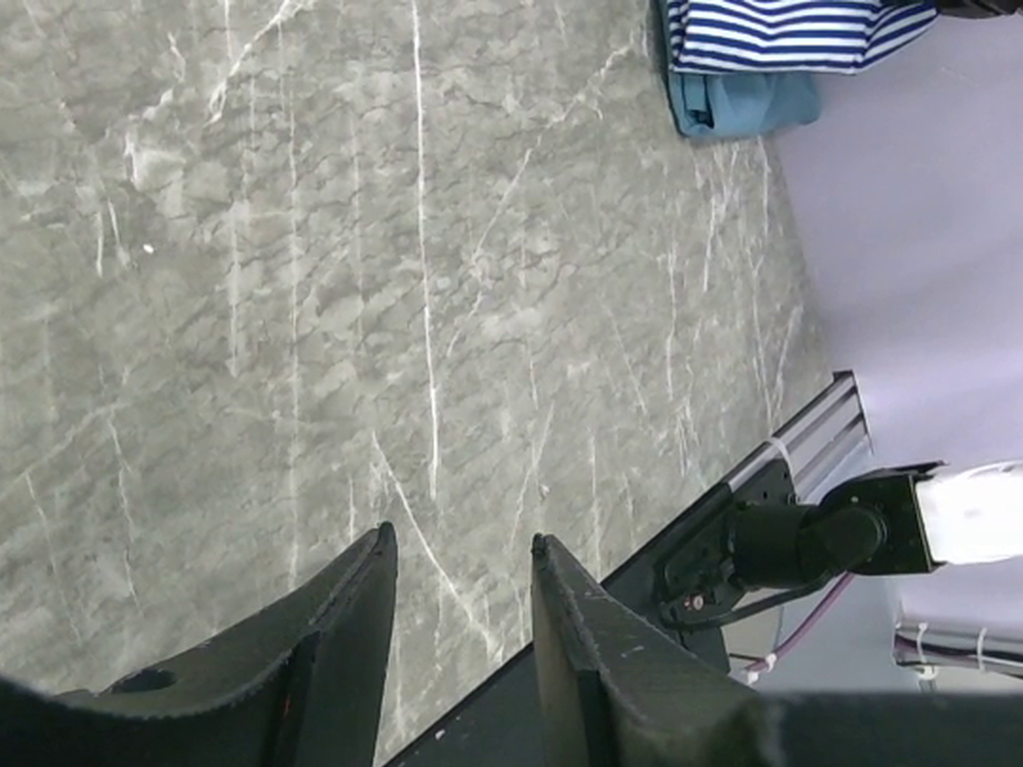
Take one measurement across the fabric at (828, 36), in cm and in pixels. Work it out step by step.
True size ≈ 17.4 cm
Endpoints: (671, 36), (917, 36)
Size in pixels = 917 − 671 = 246 px
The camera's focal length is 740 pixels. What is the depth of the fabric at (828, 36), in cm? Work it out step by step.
Depth = focal length × true size / size in pixels = 740 × 17.4 / 246 = 52.3 cm
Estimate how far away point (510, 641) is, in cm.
41.5
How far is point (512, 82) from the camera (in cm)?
44.4
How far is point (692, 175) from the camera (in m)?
0.57
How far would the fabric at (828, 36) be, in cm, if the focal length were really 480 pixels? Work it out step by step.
Depth = focal length × true size / size in pixels = 480 × 17.4 / 246 = 34.0 cm
